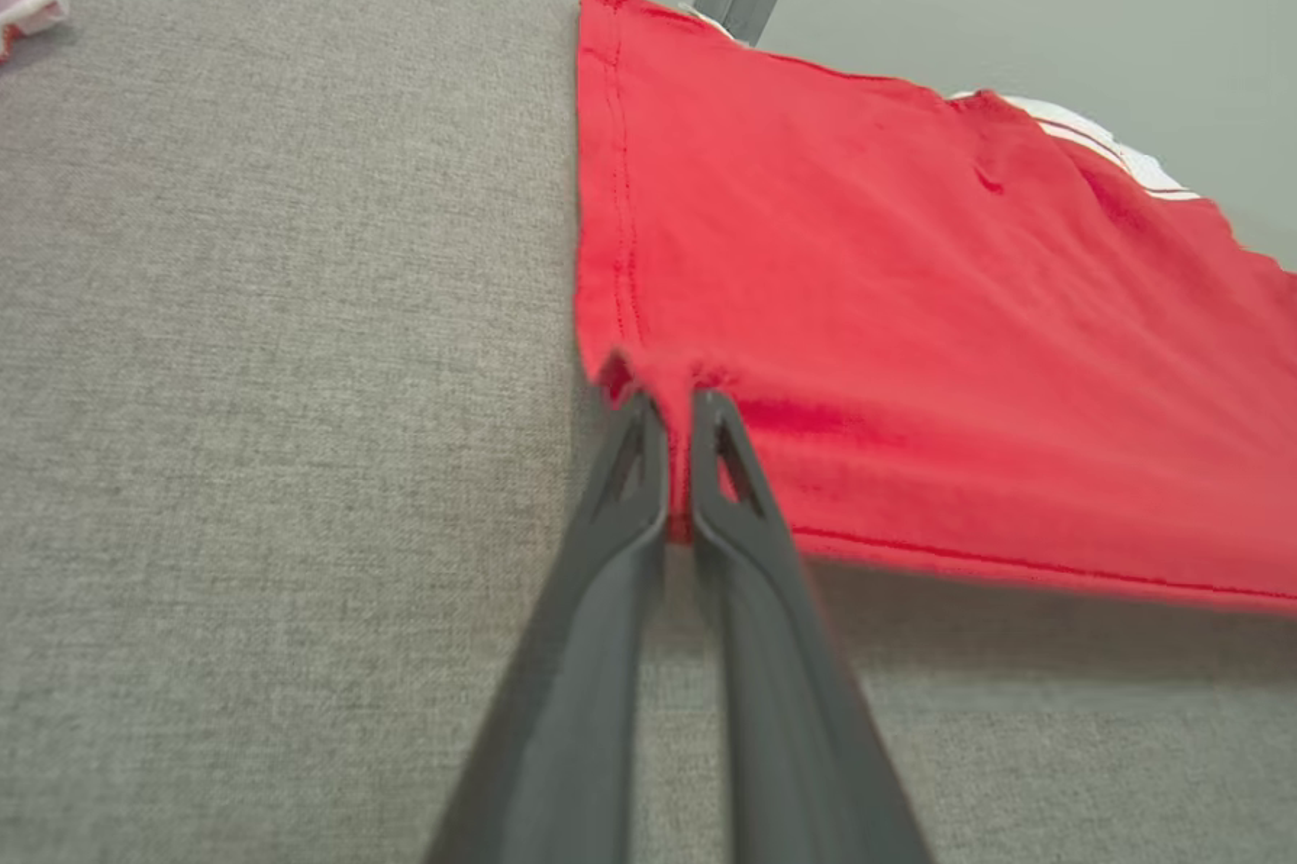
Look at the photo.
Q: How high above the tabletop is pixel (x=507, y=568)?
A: approx. 0.0 centimeters
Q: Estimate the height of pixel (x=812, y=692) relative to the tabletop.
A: approx. 8.6 centimeters
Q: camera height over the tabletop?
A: approx. 14.6 centimeters
